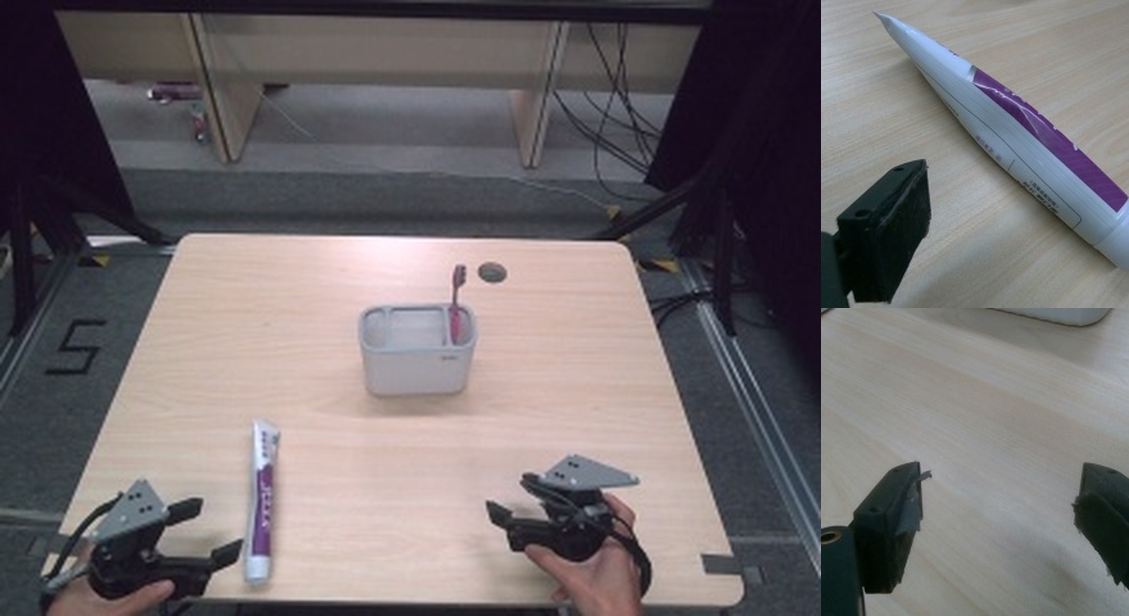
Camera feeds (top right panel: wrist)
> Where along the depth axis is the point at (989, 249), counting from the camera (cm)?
13.4 cm
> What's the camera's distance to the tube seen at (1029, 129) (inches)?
5.4 in
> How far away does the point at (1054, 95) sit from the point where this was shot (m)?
0.198 m
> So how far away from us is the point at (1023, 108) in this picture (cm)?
13.9 cm
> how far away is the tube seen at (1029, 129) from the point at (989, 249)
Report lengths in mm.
62 mm
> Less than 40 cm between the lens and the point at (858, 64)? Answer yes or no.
Yes
